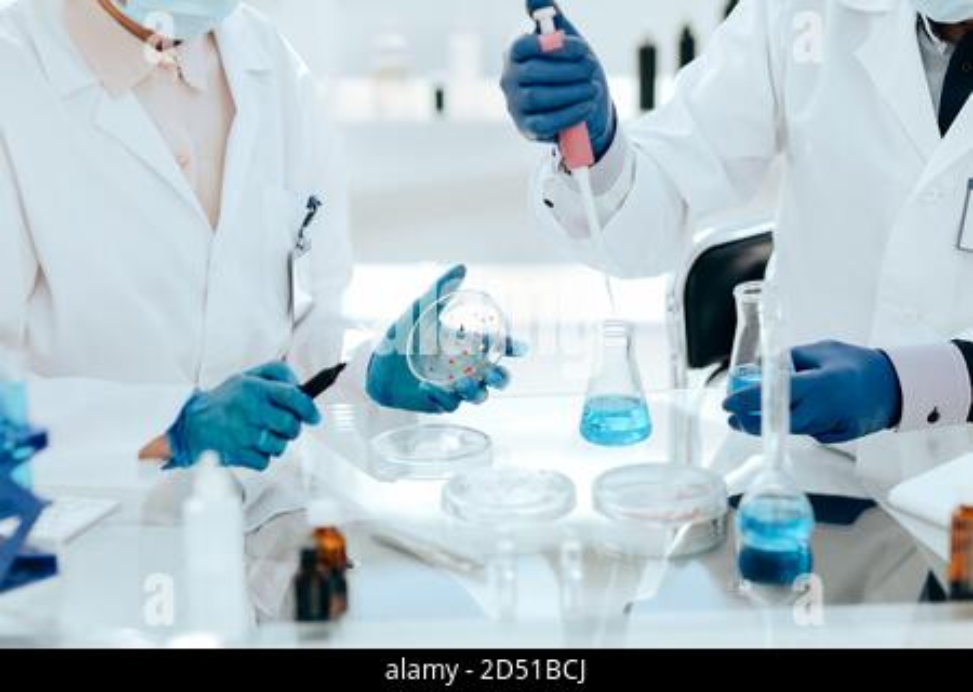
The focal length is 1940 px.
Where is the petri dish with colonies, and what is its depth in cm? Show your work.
Pixel: (457, 338)
Edges: (411, 370), (500, 310)
Span in pixels = √((500 − 411)² + (370 − 310)²) = 107 px
Real span ≈ 8.7 cm
Depth = focal length × real span ÷ span in pixels = 1940 × 8.7 ÷ 107 = 157.7 cm
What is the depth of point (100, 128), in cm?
163.0
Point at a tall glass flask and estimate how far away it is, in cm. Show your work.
Pixel: (775, 487)
Edges: (775, 290), (775, 584)
Span in pixels = 584 − 290 = 294 px
Real span ≈ 19.6 cm
Depth = focal length × real span ÷ span in pixels = 1940 × 19.6 ÷ 294 = 129.3 cm
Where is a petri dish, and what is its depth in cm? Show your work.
Pixel: (662, 509)
Edges: (593, 500), (725, 515)
Span in pixels = √((725 − 593)² + (515 − 500)²) = 133 px
Real span ≈ 9.4 cm
Depth = focal length × real span ÷ span in pixels = 1940 × 9.4 ÷ 133 = 137.1 cm
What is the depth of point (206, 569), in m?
1.204
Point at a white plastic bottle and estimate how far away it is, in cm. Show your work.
Pixel: (217, 556)
Edges: (208, 455), (221, 645)
Span in pixels = √((221 − 208)² + (645 − 455)²) = 190 px
Real span ≈ 11.8 cm
Depth = focal length × real span ÷ span in pixels = 1940 × 11.8 ÷ 190 = 120.5 cm
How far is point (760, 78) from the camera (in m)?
1.736
